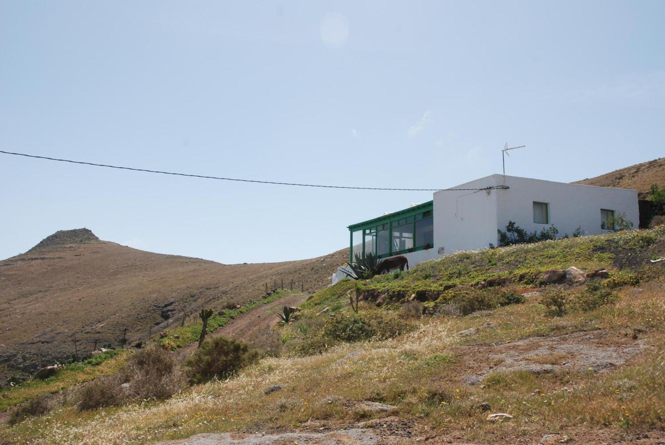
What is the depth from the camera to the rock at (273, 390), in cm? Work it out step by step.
Edge pixels: (264, 392), (282, 385)
Physical span across the view ≈ 38.6 cm
Span in the image = sqrt((282 - 264)^2 + (392 - 385)^2) = 19 px
Focal length ≈ 540 px
Distance = focal length * physical span / span in the image = 540 * 38.6 / 19 = 1097.1 cm
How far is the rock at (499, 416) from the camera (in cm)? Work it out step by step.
Edge pixels: (486, 417), (512, 417)
Physical span across the view ≈ 31.0 cm
Span in the image = 512 - 486 = 26 px
Distance = focal length * physical span / span in the image = 540 * 31.0 / 26 = 643.8 cm
